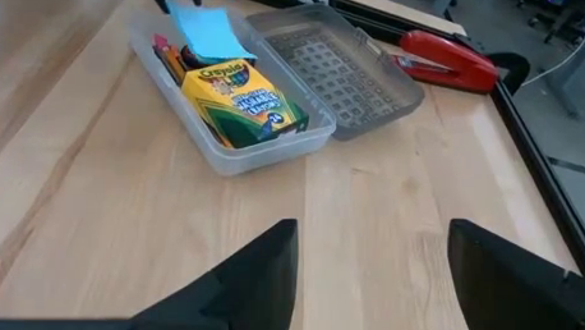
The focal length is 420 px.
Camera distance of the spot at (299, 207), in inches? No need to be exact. Roughly 14 in.
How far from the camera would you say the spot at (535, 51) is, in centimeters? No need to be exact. Roughly 333 cm.
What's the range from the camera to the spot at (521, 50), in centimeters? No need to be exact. Roughly 324 cm.
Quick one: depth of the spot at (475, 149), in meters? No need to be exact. Roughly 0.51 m.
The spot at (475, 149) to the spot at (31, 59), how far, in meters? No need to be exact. Roughly 0.49 m.
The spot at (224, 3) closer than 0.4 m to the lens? No.
